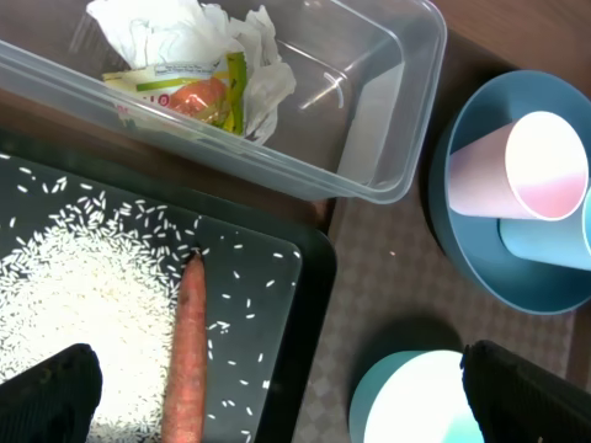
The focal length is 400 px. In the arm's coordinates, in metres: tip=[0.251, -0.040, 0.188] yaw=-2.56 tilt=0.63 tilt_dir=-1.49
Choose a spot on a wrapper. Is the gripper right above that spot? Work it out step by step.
Wrapper: at (193, 95)
Going straight down, the gripper lands at: (187, 294)
Gap right in the image ≈ -0.003 m
Gap up in the image ≈ 0.121 m
Image right, in the arm's axes = (cos(yaw), sin(yaw)) = (cos(-2.56), sin(-2.56)) = (-0.836, -0.549)
Image up, in the arm's axes = (-sin(yaw), cos(yaw)) = (0.549, -0.836)
Move = gap right × image right + gap up × image up = -0.003 × (-0.836, -0.549) + 0.121 × (0.549, -0.836) = (0.069, -0.100) m
New position = tip + move = (0.251, -0.040) + (0.069, -0.100) = (0.320, -0.140) m
Length of the move = √(0.069² + (-0.100)²) = 0.121 m
Lined up (within 0.02 m)? 0.121 ≥ 0.02, so no
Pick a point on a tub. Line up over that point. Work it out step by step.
Tub: at (382, 85)
Going straight down, the gripper lands at: (187, 294)
Gap right in the image ≈ 0.133 m
Gap up in the image ≈ 0.151 m
Image right, in the arm's axes = (cos(yaw), sin(yaw)) = (cos(-2.56), sin(-2.56)) = (-0.836, -0.549)
Image up, in the arm's axes = (-sin(yaw), cos(yaw)) = (0.549, -0.836)
Move = gap right × image right + gap up × image up = 0.133 × (-0.836, -0.549) + 0.151 × (0.549, -0.836) = (-0.028, -0.199) m
New position = tip + move = (0.251, -0.040) + (-0.028, -0.199) = (0.223, -0.239) m
Length of the move = √((-0.028)² + (-0.199)²) = 0.201 m
Already lined up (within 0.02 m)? 0.201 ≥ 0.02, so no
